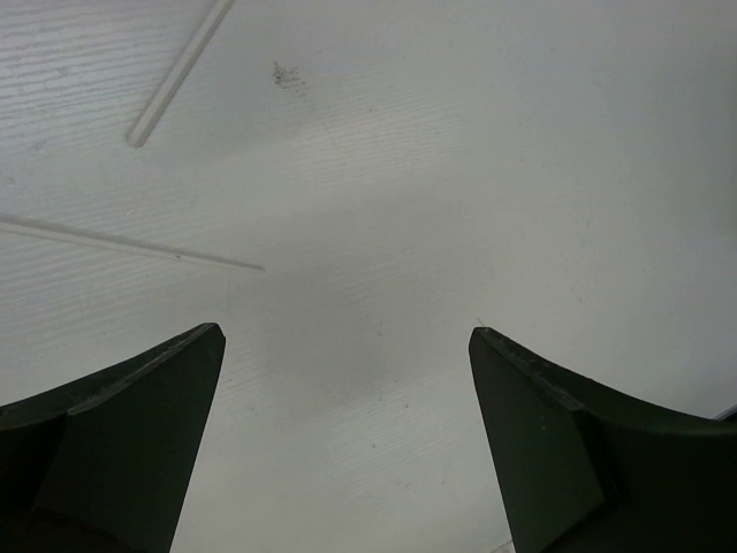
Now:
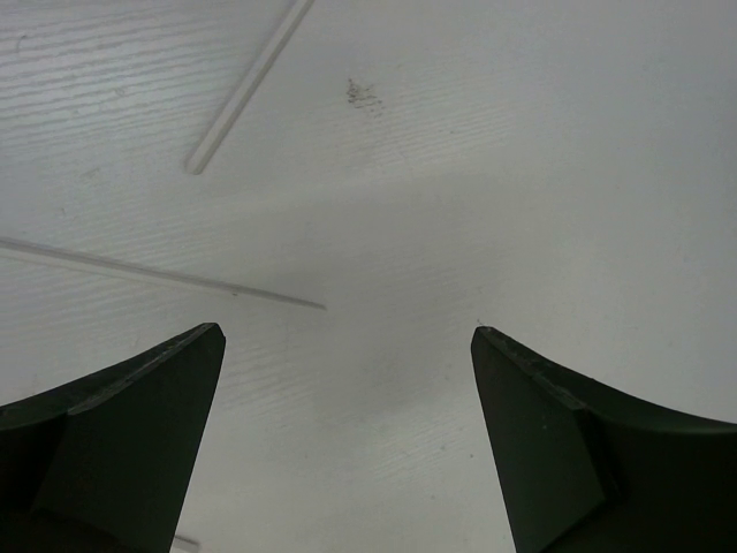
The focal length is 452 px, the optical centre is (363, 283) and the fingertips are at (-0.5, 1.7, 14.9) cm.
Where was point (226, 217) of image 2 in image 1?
[167, 186]
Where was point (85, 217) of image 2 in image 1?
[34, 186]
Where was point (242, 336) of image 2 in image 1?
[186, 298]
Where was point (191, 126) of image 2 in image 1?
[131, 103]
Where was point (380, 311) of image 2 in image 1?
[316, 273]
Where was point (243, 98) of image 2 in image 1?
[178, 78]
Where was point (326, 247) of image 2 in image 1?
[261, 213]
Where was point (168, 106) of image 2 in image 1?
[109, 85]
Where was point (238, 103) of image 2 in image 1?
[174, 83]
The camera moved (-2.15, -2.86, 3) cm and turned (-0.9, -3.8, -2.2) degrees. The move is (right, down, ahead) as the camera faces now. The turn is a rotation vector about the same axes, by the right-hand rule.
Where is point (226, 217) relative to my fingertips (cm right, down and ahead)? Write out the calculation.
Same point in image 1: (167, 186)
Lens distortion: small
With the camera's turn undone = (167, 186) rotated by (0.9, 3.8, 2.2) degrees = (205, 174)
Disparity in y = 174 − 217 = -43 px
Pixels from centre = 174 − 283 = -109 px
Depth = (focal length × move down − pixels from centre × move ahead) / disparity = (452 × (-2.86) − (-109) × 3) / (-43) = (-1292.72 − (-327)) / (-43) = -965.72 / (-43) = 22.5 cm
Right of the camera = (x − centre x) × depth / focal length = (226 − 363) × 22.5 / 452 = -6.8 cm
Down from the camera = (y − centre y) × depth / focal length = (217 − 283) × 22.5 / 452 = -3.3 cm
Offset = (right, down, depth) − fingertips = (-6.8, -3.3, 22.5) − (-0.5, 1.7, 14.9) = (-6.3, -5.0, 7.6) cm
Between the fingers? no
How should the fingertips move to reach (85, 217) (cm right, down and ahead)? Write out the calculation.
Same point in image 1: (34, 186)
Lens distortion: small
With the camera's turn undone = (34, 186) rotated by (0.9, 3.8, 2.2) degrees = (81, 171)
Disparity in y = 171 − 217 = -46 px
Pixels from centre = 171 − 283 = -112 px
Depth = (focal length × move down − pixels from centre × move ahead) / disparity = (452 × (-2.86) − (-112) × 3) / (-46) = (-1292.72 − (-336)) / (-46) = -956.72 / (-46) = 20.8 cm
Right of the camera ≈ -13.0 cm
Down from the camera ≈ -3.1 cm
Offset = (right, down, depth) − fingertips = (-13.0, -3.1, 20.8) − (-0.5, 1.7, 14.9) = (-12.5, -4.8, 5.9) cm
Between the fingers? no
